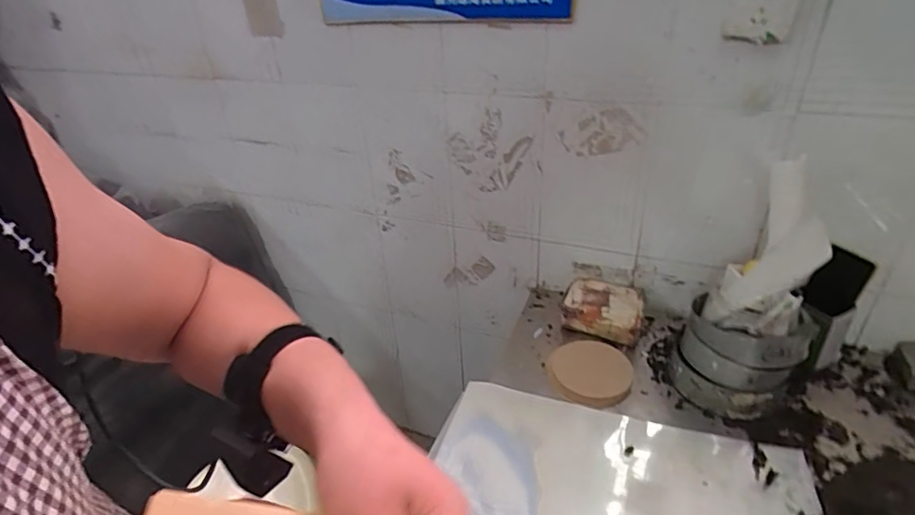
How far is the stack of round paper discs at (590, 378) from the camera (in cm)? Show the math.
Edges: (547, 373), (633, 373)
Real size ~ 15.0 cm
Size in the image = 633 - 547 = 86 px
Focal length ~ 520 px
Distance from the camera = focal length * real size / size in the image = 520 * 15.0 / 86 = 90.7 cm
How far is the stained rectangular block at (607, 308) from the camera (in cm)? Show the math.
Edges: (563, 298), (642, 321)
Real size ~ 15.9 cm
Size in the image = sqrt((642 - 563)**2 + (321 - 298)**2) = 82 px
Distance from the camera = focal length * real size / size in the image = 520 * 15.9 / 82 = 100.8 cm
